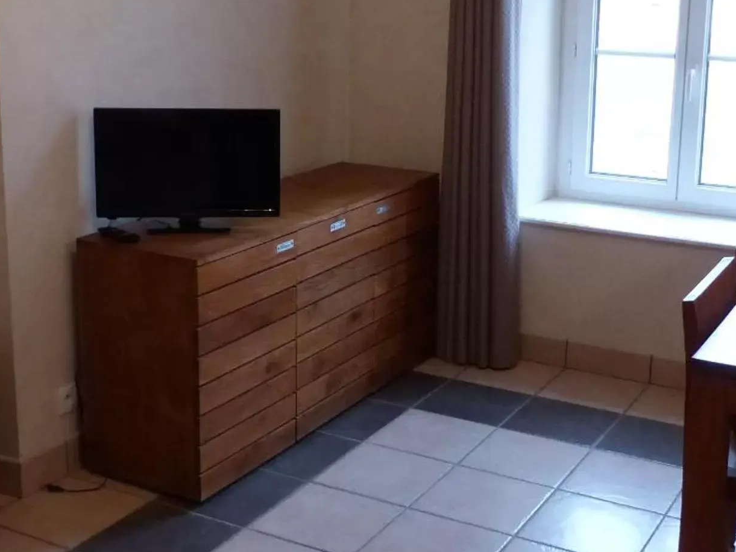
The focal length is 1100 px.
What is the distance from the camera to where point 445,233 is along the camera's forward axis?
416 cm

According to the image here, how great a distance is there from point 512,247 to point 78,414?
1663 millimetres

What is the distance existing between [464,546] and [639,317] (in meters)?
1.45

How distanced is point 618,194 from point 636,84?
45cm

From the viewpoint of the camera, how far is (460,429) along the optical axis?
3.74 metres

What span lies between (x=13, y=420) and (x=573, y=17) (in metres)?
2.58

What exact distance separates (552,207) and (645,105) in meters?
0.54

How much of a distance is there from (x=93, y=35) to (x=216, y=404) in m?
1.14

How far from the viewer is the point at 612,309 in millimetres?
4156

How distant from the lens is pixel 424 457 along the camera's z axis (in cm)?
354

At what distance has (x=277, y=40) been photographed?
13.2 feet

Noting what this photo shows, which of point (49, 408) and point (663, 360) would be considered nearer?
point (49, 408)

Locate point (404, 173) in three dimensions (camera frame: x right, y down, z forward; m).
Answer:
(0.14, -0.40, 4.24)

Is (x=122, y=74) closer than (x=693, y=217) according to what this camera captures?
Yes

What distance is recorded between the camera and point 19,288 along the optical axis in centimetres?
312

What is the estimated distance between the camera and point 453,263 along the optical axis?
4.17 meters

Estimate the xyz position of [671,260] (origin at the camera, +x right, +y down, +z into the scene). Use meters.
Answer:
(1.11, -0.06, 3.99)

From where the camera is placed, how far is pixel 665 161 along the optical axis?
4309 millimetres

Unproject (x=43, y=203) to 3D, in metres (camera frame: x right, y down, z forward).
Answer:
(-0.92, -0.21, 3.16)

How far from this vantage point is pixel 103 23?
3.26m

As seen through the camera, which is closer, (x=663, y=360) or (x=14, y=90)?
(x=14, y=90)
